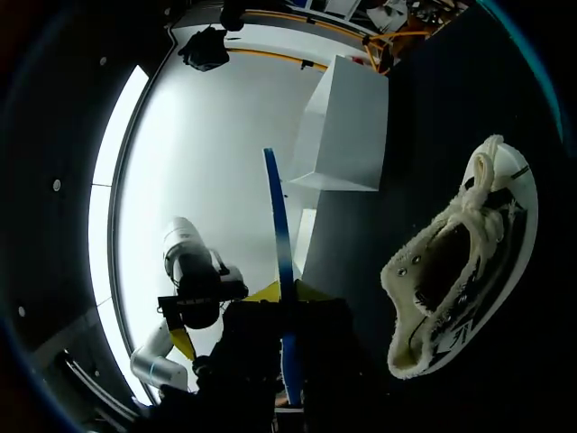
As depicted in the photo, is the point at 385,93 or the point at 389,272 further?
the point at 385,93

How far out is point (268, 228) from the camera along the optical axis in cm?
159.2

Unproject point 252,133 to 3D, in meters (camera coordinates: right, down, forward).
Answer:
(-0.318, -0.691, 1.519)

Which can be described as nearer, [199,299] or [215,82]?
[199,299]

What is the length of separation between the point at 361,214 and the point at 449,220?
300 mm

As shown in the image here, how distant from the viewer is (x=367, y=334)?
0.271 meters

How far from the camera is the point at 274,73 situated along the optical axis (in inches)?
58.86

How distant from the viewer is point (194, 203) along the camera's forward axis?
149.6 centimetres

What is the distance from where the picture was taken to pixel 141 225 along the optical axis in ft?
4.709

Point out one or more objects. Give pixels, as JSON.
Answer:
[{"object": "thin blue-edged sheet", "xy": [278, 234]}]

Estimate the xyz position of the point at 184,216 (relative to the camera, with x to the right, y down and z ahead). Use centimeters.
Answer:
(-92.3, 1.6, 149.0)

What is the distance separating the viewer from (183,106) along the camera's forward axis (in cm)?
141.4

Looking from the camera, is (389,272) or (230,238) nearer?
(389,272)

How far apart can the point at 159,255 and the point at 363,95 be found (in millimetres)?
1923

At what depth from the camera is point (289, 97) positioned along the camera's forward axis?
5.031 ft

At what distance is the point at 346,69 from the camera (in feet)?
1.018

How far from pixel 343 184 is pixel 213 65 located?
131.8 centimetres

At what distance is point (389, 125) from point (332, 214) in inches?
12.77
